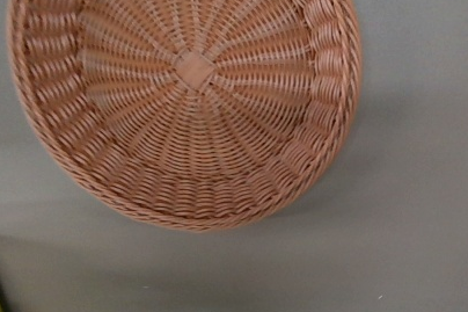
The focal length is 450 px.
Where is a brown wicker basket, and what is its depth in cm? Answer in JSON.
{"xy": [187, 59], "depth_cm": 41.5}
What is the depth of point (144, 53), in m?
0.415
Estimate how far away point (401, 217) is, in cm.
48.5
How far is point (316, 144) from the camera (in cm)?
41.6
